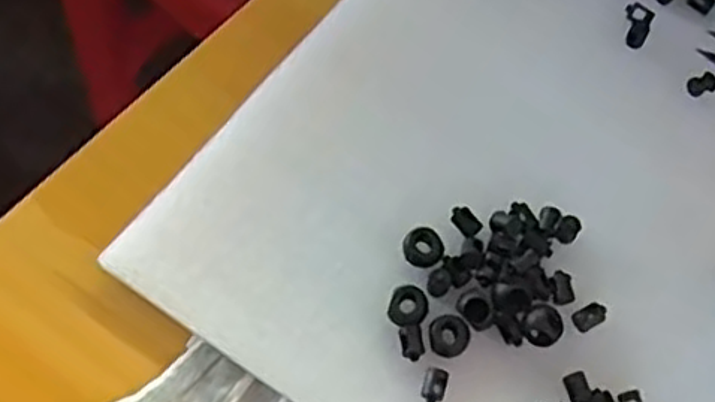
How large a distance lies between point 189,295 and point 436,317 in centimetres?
10.5

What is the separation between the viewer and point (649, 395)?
36.0cm

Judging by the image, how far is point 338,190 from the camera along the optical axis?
0.406 meters

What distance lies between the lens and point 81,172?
17.21 inches

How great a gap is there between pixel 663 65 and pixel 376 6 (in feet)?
0.482

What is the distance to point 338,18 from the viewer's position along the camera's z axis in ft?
1.465

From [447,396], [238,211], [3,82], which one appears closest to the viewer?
[447,396]

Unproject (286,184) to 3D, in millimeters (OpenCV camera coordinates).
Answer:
(-31, -7, 408)

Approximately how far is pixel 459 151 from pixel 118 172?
0.166 m

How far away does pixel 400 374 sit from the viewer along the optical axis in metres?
0.366

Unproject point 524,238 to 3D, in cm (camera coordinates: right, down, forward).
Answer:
(7.4, 1.6, 38.8)

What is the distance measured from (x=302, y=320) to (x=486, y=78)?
0.482 feet

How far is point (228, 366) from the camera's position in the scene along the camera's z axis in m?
0.382

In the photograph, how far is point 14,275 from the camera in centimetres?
42.3

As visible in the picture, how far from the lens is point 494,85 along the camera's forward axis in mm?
427

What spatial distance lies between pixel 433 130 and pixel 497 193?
4.4 cm

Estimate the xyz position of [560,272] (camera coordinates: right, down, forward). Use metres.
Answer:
(0.089, 0.031, 0.382)

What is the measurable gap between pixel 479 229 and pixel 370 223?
49mm

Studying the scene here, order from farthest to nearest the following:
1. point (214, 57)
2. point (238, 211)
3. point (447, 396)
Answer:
point (214, 57) > point (238, 211) > point (447, 396)

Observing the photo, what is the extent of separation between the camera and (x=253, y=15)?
47.1 cm

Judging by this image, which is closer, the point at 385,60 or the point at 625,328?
the point at 625,328

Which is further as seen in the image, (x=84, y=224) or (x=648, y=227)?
(x=84, y=224)

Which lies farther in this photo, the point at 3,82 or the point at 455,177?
the point at 3,82
